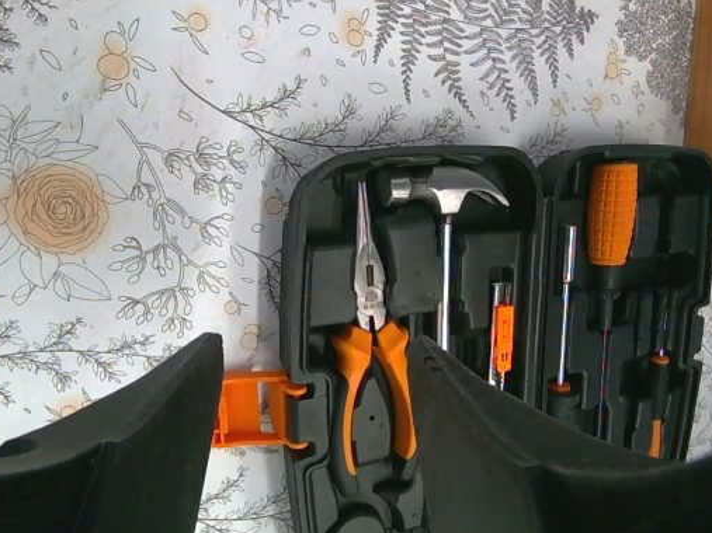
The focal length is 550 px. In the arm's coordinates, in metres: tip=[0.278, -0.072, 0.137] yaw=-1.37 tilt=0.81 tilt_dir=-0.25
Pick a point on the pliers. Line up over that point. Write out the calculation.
Pliers: pixel (377, 337)
Where the gripper would land: (209, 273)
Gap right in the picture ~ 0.079 m
Gap up in the picture ~ -0.034 m
Picture right, in the arm's axes = (cos(yaw), sin(yaw)) = (cos(-1.37), sin(-1.37)) = (0.199, -0.980)
Picture up, in the arm's axes = (-sin(yaw), cos(yaw)) = (0.980, 0.199)
Move = gap right * picture right + gap up * picture up = 0.079 * (0.199, -0.980) + (-0.034) * (0.980, 0.199) = (-0.018, -0.084) m
Target = tip + move = (0.278, -0.072) + (-0.018, -0.084) = (0.260, -0.156) m
Distance to move = sqrt((-0.018)**2 + (-0.084)**2) = 0.086 m
Lined up before the move (within 0.02 m)? 0.086 >= 0.02, so no
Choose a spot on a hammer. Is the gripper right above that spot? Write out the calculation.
Hammer: pixel (443, 187)
Where the gripper would land: (209, 273)
Gap right in the picture ~ 0.113 m
Gap up in the picture ~ 0.041 m
Picture right, in the arm's axes = (cos(yaw), sin(yaw)) = (cos(-1.37), sin(-1.37)) = (0.199, -0.980)
Picture up, in the arm's axes = (-sin(yaw), cos(yaw)) = (0.980, 0.199)
Move = gap right * picture right + gap up * picture up = 0.113 * (0.199, -0.980) + 0.041 * (0.980, 0.199) = (0.063, -0.103) m
Target = tip + move = (0.278, -0.072) + (0.063, -0.103) = (0.341, -0.175) m
Distance to move = sqrt(0.063**2 + (-0.103)**2) = 0.121 m
Lined up (within 0.02 m)? 0.121 >= 0.02, so no
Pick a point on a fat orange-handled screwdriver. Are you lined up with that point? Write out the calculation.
Fat orange-handled screwdriver: pixel (614, 180)
Where the gripper would land: (209, 273)
Gap right in the picture ~ 0.234 m
Gap up in the picture ~ 0.045 m
Picture right, in the arm's axes = (cos(yaw), sin(yaw)) = (cos(-1.37), sin(-1.37)) = (0.199, -0.980)
Picture up, in the arm's axes = (-sin(yaw), cos(yaw)) = (0.980, 0.199)
Move = gap right * picture right + gap up * picture up = 0.234 * (0.199, -0.980) + 0.045 * (0.980, 0.199) = (0.091, -0.220) m
Target = tip + move = (0.278, -0.072) + (0.091, -0.220) = (0.369, -0.292) m
Distance to move = sqrt(0.091**2 + (-0.220)**2) = 0.238 m
Lined up (within 0.02 m)? 0.238 >= 0.02, so no
